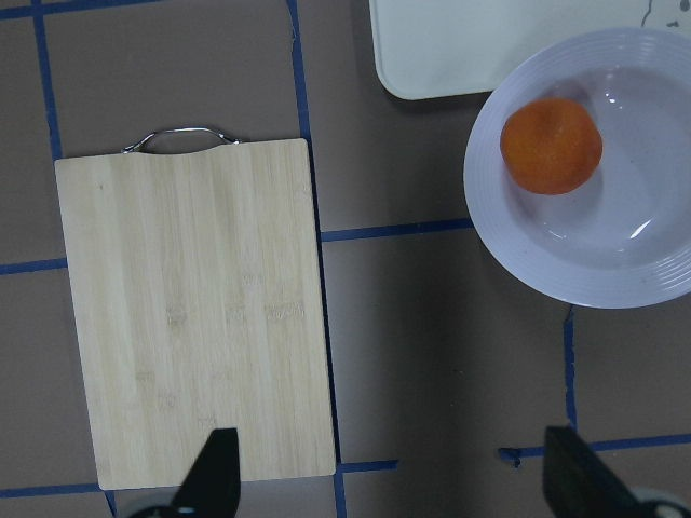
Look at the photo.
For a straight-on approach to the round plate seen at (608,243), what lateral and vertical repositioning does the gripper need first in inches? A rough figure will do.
Right: 9 in, up: 1 in.
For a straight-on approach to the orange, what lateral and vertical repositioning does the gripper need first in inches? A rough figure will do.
Right: 6 in, up: 5 in.
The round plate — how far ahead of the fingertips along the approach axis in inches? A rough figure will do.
Roughly 13 in.
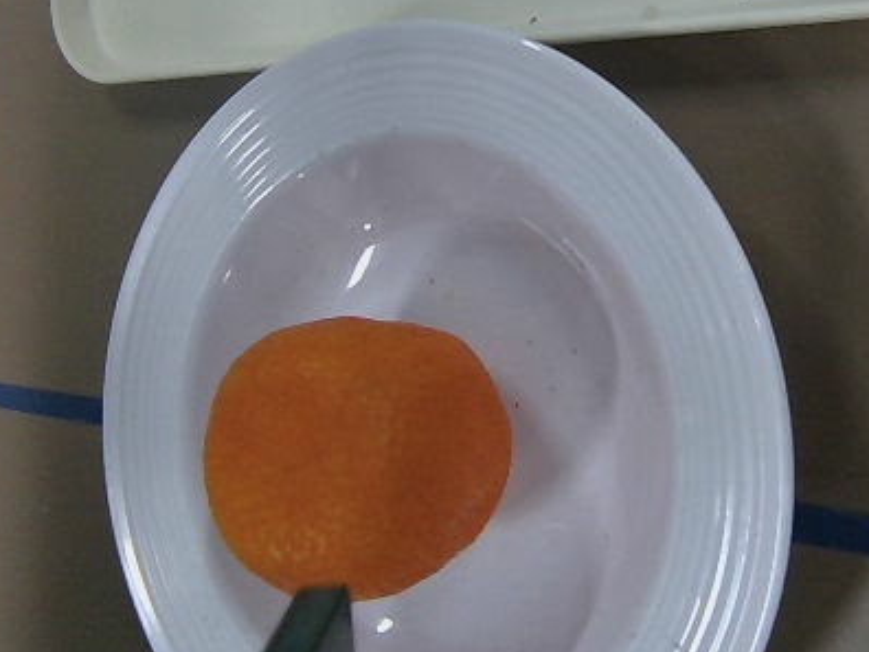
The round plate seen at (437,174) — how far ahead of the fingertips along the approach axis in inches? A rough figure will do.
Roughly 5 in.
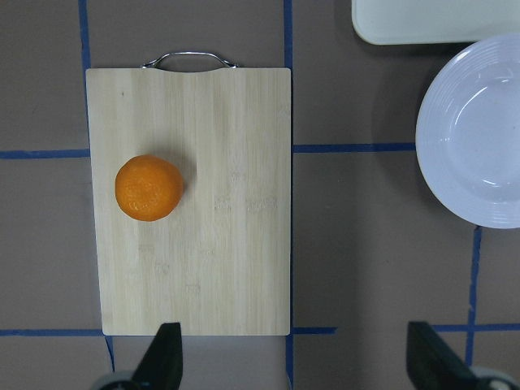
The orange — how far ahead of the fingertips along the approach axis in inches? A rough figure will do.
Roughly 9 in.
